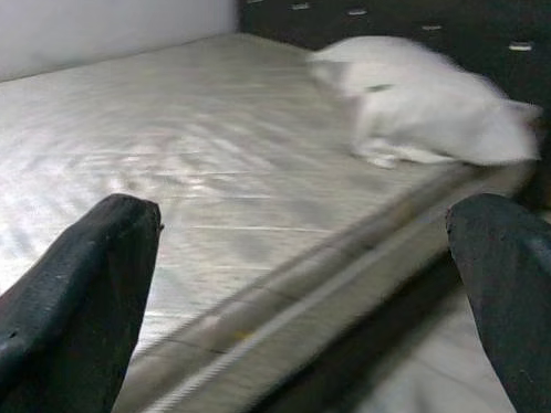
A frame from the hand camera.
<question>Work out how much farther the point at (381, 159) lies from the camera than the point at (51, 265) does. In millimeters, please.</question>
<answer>870</answer>
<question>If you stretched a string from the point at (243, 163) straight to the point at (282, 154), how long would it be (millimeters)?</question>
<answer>91</answer>
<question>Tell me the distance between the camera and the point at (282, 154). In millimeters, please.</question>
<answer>986</answer>
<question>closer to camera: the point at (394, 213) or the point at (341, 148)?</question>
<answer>point at (394, 213)</answer>
